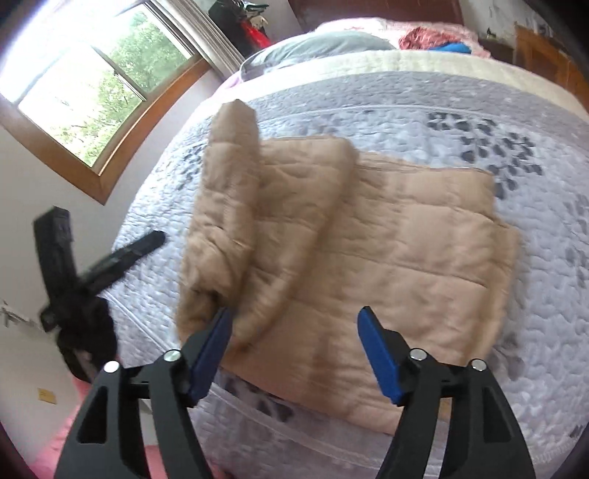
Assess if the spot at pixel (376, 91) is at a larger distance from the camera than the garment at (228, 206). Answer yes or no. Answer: Yes.
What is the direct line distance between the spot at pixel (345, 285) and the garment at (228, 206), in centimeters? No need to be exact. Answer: Roughly 13 centimeters.
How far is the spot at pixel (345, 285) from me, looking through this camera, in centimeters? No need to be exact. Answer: Roughly 20 centimeters.
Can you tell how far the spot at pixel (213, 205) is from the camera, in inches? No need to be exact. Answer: Roughly 9 inches.
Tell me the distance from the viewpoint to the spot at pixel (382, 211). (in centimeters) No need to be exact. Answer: Roughly 21 centimeters.
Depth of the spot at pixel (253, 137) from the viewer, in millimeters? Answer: Roughly 227 millimeters.
